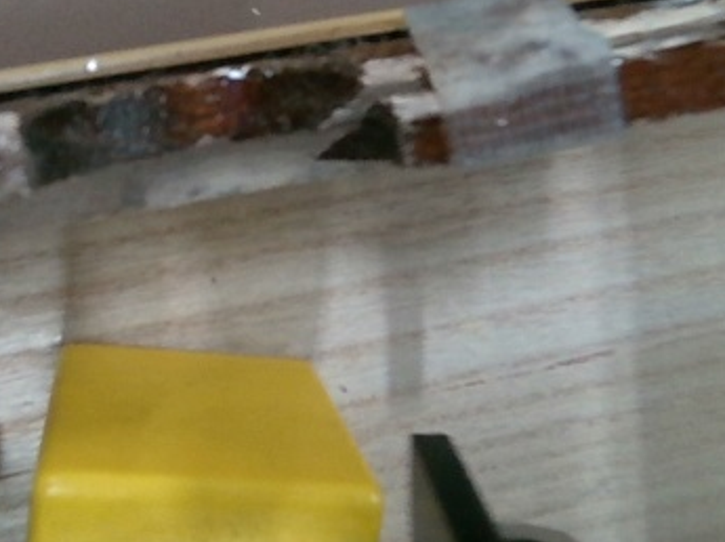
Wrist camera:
If you stood opposite the camera facing the lens, which side is the yellow block @ <206, 501> on, right or left? Answer: Right
Would you be wrong to say the yellow block @ <206, 501> is in neither the centre nor the right of the picture? Answer: No
